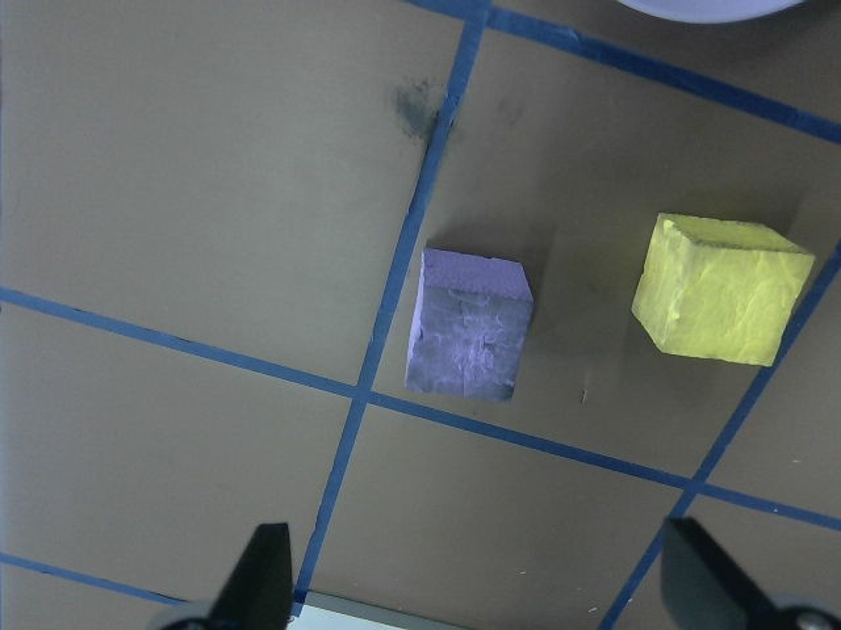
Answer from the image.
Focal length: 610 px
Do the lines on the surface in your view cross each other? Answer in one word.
Yes
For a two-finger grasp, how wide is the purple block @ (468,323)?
5.9 cm or so.
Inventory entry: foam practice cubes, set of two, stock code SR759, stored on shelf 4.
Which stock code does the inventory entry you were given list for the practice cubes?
SR759
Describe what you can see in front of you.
A purple block and a yellow block sit on a greyish-brown surface crossed by blue lines. Part of a white object shows at the top right, another pale object is at the bottom edge, and dark gripper fingers reach in from the bottom.
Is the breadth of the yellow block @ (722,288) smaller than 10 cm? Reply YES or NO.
YES
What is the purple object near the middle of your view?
It is a small cube-shaped block.
